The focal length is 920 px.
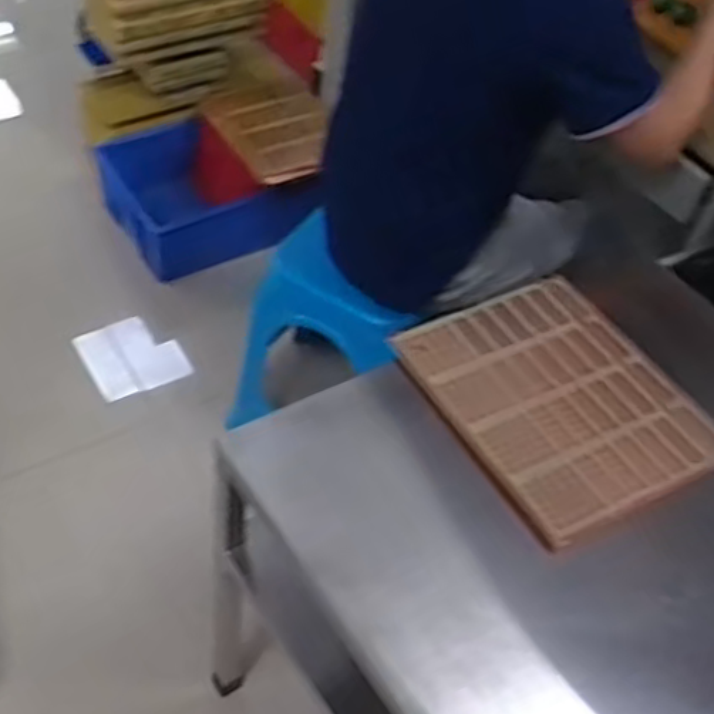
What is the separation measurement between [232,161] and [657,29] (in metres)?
0.967

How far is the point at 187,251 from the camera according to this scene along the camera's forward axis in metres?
2.138

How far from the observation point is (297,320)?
1.647 metres

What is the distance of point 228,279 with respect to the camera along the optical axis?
2.058 metres

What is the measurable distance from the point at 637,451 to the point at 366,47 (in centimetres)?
74.7

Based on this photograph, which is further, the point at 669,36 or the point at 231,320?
the point at 231,320

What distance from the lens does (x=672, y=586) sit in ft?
3.181

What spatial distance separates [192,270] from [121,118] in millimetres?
494

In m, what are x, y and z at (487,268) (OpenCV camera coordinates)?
(0.209, -0.143, 1.511)

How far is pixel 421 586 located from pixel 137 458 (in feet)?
4.113

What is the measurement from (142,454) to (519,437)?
1.165 meters

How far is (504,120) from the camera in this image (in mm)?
1349

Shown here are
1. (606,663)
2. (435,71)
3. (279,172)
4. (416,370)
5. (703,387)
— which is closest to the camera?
(606,663)

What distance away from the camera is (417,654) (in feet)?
2.837

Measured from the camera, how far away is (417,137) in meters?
1.455

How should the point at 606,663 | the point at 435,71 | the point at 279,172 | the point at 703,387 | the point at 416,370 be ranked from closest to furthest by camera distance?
the point at 606,663
the point at 416,370
the point at 435,71
the point at 703,387
the point at 279,172

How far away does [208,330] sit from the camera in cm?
215.0

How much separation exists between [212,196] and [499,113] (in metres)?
1.190

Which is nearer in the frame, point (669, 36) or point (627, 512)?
point (627, 512)

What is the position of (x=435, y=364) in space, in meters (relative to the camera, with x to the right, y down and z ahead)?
(0.096, 0.010, 1.132)

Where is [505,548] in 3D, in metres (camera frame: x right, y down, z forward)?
(0.155, 0.200, 0.963)

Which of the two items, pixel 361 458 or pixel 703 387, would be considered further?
pixel 703 387

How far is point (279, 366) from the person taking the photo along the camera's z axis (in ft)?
7.064
